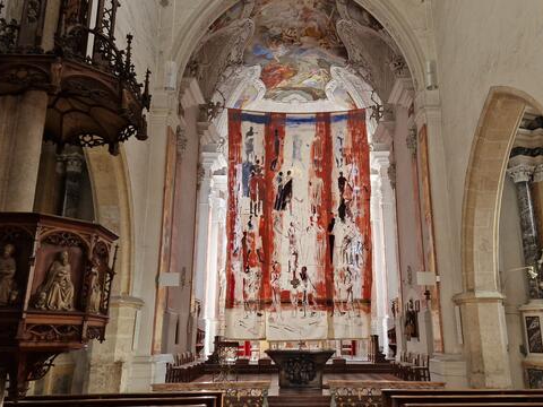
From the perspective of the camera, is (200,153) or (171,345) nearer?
(171,345)

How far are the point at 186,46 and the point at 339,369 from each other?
362 inches

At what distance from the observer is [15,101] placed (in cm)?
506

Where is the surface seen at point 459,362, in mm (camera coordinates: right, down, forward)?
(3247, 2740, 8810)

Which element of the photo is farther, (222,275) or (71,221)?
(222,275)

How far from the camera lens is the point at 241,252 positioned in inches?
603

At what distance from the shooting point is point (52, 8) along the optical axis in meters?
5.25

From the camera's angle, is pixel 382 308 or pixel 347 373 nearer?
pixel 347 373

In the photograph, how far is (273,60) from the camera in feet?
54.7

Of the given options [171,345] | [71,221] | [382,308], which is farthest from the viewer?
[382,308]

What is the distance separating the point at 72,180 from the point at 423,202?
22.6 ft

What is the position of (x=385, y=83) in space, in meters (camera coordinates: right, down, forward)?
(3.12, -3.30, 14.12)

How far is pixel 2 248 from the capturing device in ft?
13.9

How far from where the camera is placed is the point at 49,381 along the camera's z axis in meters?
8.75

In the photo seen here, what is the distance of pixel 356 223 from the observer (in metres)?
15.5

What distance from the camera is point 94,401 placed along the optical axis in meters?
5.18

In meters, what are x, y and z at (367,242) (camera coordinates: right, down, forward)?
(2.81, 1.15, 15.15)

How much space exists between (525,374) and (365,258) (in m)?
5.65

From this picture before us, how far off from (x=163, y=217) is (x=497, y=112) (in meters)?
6.35

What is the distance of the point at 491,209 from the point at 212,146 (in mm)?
9867

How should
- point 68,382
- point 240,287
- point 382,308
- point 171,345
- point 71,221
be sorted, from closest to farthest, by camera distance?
point 71,221 → point 68,382 → point 171,345 → point 240,287 → point 382,308

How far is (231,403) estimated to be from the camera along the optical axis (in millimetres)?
8295

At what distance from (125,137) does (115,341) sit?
3.99m
